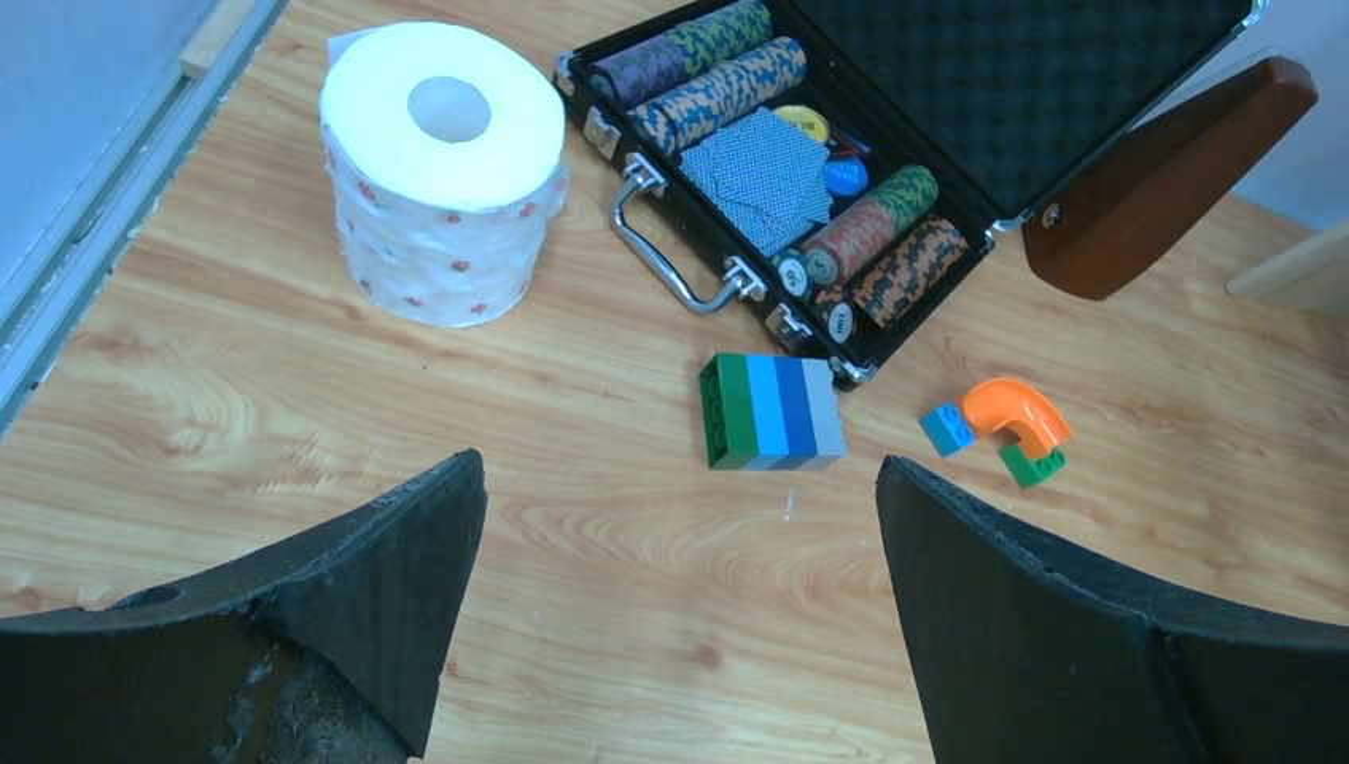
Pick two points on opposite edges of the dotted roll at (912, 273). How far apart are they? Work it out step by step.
True span ≈ 4.0 cm
Edges: (889, 250), (928, 289)
Span in the image = √((928 - 889)² + (289 - 250)²) = 55 px
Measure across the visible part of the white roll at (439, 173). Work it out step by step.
True span ≈ 10.4 cm
Edges: (333, 182), (562, 164)
Span in the image = √((562 - 333)² + (182 - 164)²) = 230 px
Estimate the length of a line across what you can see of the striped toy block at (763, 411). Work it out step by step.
True span ≈ 8.3 cm
Edges: (704, 413), (838, 409)
Span in the image = √((838 - 704)² + (413 - 409)²) = 134 px
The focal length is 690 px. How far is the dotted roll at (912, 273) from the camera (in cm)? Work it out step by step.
Depth = focal length × true span / span in the image = 690 × 4.0 / 55 = 50.2 cm
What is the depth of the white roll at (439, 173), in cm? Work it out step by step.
Depth = focal length × true span / span in the image = 690 × 10.4 / 230 = 31.2 cm
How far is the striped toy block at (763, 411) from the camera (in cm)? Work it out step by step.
Depth = focal length × true span / span in the image = 690 × 8.3 / 134 = 42.7 cm
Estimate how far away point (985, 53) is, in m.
0.52
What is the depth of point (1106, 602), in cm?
7.3
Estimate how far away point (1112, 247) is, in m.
0.55
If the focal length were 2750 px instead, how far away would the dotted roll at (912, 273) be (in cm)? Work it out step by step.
Depth = focal length × true span / span in the image = 2750 × 4.0 / 55 = 200.0 cm
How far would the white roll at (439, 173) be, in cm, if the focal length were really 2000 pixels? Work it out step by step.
Depth = focal length × true span / span in the image = 2000 × 10.4 / 230 = 90.4 cm
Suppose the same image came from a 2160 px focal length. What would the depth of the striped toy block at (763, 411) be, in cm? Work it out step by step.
Depth = focal length × true span / span in the image = 2160 × 8.3 / 134 = 133.8 cm
